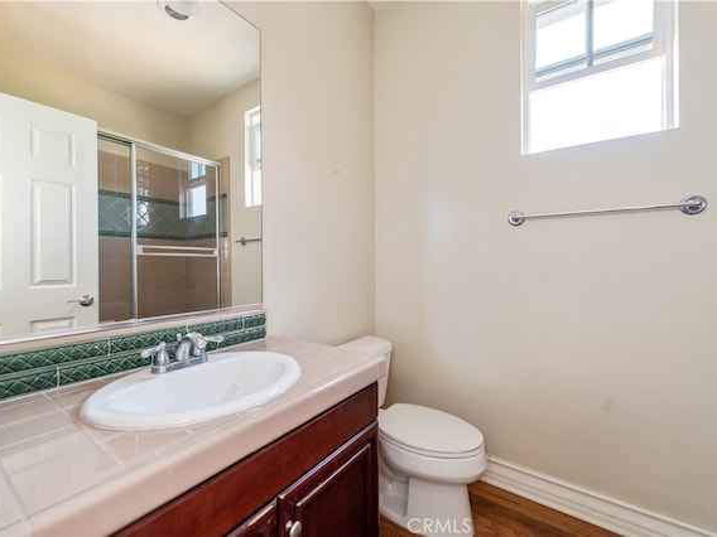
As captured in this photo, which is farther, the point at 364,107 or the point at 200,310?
the point at 364,107

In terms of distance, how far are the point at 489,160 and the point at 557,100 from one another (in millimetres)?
384

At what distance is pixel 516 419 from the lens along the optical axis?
1.55 metres

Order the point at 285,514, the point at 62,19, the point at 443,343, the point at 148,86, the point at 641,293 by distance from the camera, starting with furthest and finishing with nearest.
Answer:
the point at 443,343 → the point at 641,293 → the point at 148,86 → the point at 62,19 → the point at 285,514

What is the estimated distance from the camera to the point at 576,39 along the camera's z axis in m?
1.47

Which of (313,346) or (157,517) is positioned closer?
(157,517)

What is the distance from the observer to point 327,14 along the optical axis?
1.61 meters

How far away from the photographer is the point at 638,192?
4.20ft

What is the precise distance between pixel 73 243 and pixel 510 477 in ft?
6.39

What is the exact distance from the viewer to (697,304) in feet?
3.94

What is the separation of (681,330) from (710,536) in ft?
2.43

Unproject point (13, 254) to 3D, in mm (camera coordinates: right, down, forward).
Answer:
(-814, -34, 761)

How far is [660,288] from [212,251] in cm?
171

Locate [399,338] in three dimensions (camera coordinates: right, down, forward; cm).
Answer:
(24, 41, 189)

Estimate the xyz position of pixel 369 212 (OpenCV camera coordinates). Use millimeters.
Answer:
(63, -333, 1927)

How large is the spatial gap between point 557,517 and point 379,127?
2118mm

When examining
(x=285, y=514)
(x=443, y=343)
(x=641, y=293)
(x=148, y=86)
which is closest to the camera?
(x=285, y=514)

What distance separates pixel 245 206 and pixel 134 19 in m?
0.64

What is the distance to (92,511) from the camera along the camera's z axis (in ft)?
1.37

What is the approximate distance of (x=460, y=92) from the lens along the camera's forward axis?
1.66 meters

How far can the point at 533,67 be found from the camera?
1524mm

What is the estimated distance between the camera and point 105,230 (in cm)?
90
